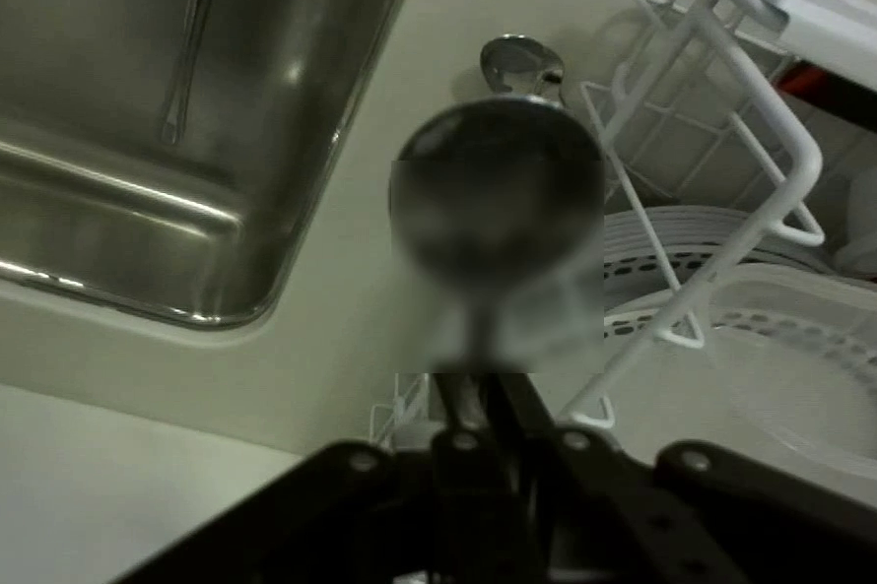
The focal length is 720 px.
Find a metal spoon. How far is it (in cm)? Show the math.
Pixel: (498, 175)
Edges: (431, 276), (562, 108)
Apparent size = √((562 - 431)² + (276 - 108)²) = 213 px
Physical size ≈ 4.5 cm
Depth = focal length · physical size / apparent size = 720 · 4.5 / 213 = 15.2 cm
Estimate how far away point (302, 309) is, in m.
0.477
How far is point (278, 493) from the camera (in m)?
0.111
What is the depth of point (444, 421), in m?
0.146
